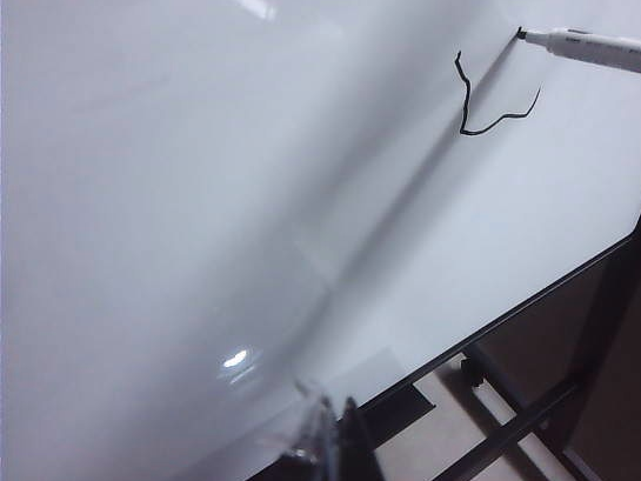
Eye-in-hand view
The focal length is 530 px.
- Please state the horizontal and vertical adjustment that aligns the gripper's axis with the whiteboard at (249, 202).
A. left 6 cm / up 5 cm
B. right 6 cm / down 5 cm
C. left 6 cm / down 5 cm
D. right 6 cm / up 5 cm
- C
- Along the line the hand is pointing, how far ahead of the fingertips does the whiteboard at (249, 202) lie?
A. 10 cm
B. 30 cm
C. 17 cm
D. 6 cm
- C
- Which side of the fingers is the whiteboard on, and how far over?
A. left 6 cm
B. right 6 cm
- A
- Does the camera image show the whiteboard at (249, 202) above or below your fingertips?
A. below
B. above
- B
